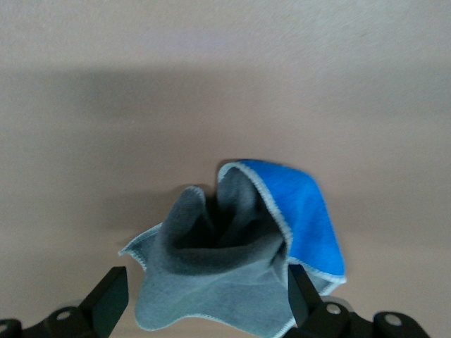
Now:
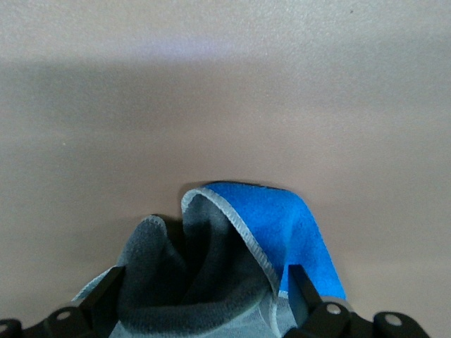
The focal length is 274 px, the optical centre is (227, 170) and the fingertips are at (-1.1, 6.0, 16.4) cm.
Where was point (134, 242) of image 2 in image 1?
[178, 203]
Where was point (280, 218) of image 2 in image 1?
[295, 190]
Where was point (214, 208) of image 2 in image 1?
[244, 178]
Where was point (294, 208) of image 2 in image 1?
[307, 185]
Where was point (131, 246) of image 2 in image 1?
[175, 206]
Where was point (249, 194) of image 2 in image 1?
[273, 170]
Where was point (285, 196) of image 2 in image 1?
[300, 174]
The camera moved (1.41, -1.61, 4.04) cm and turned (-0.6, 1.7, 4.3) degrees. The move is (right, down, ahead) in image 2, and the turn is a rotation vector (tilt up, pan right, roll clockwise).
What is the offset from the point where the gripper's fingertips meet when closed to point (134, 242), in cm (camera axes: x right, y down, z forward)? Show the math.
Match in image 1: (178, 203)
Lens distortion: small
Without the rotation = (178, 203) rotated by (0.6, -1.7, -4.3) degrees = (172, 204)
Shift in x = 172 - 134 = 38 px
Pixels from centre = 172 - 227 = -55 px
Depth = (focal length × move right - pixels from centre × move ahead) / shift = (274 × 1.41 - (-55) × 4.04) / 38 = (386.34 - (-222.2)) / 38 = 608.54 / 38 = 16.0 cm
Right of the camera = (x - centre x) × depth / focal length = (134 - 227) × 16.0 / 274 = -5.4 cm
Down from the camera = (y - centre y) × depth / focal length = (242 - 170) × 16.0 / 274 = 4.2 cm
From the fingertips = (right, down, depth) - fingertips = (-5.4, 4.2, 16.0) - (-1.1, 6.0, 16.4) = (-4.3, -1.8, -0.4) cm
Is that point where the fingertips would close? maybe
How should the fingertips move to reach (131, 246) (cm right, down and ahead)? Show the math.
Match in image 1: (175, 206)
Lens distortion: small
Without the rotation = (175, 206) rotated by (0.6, -1.7, -4.3) degrees = (169, 207)
Shift in y = 207 - 246 = -39 px
Pixels from centre = 207 - 170 = 37 px
Depth = (focal length × move down - pixels from centre × move ahead) / shift = (274 × (-1.61) - 37 × 4.04) / (-39) = (-441.14 - 149.48) / (-39) = -590.62 / (-39) = 15.1 cm
Right of the camera = (x - centre x) × depth / focal length = (131 - 227) × 15.1 / 274 = -5.3 cm
Down from the camera = (y - centre y) × depth / focal length = (246 - 170) × 15.1 / 274 = 4.2 cm
From the fingertips = (right, down, depth) - fingertips = (-5.3, 4.2, 15.1) - (-1.1, 6.0, 16.4) = (-4.2, -1.8, -1.3) cm
Is that point where the fingertips would close? no
